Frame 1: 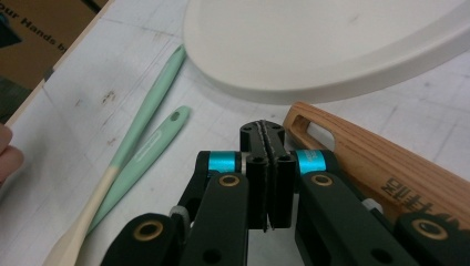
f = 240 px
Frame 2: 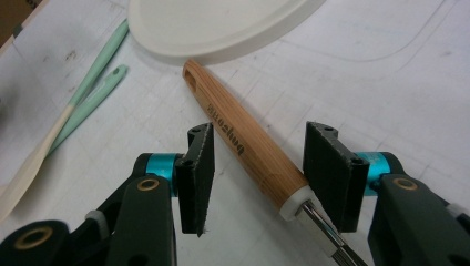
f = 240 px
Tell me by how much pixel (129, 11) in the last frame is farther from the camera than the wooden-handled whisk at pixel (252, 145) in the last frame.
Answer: 13.3 cm
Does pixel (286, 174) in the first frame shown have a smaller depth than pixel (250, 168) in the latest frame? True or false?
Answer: true
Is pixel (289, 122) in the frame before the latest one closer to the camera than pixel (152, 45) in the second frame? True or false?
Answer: true
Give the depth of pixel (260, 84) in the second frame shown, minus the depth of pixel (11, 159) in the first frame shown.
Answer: -3.9 cm
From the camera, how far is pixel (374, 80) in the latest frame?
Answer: 12.6 cm
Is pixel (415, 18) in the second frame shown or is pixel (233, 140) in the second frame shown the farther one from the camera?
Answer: pixel (415, 18) in the second frame shown
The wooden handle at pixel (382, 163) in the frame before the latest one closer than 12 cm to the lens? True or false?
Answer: true
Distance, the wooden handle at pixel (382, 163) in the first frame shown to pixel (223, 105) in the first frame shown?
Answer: 9.4 cm
